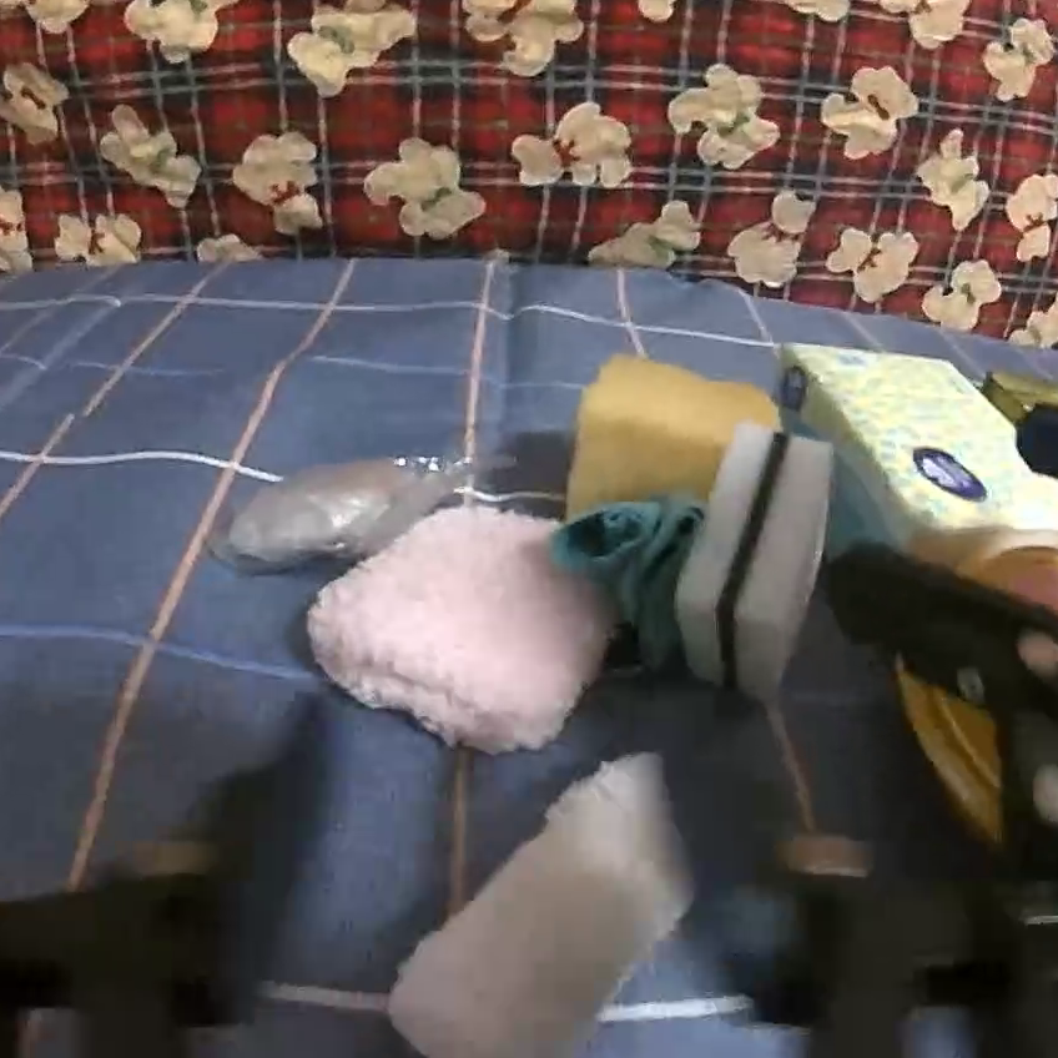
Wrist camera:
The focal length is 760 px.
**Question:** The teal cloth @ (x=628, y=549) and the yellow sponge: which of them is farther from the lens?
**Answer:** The yellow sponge

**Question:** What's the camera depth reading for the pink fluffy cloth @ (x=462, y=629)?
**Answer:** 0.178m

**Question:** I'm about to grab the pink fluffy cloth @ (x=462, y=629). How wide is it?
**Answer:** 0.059m

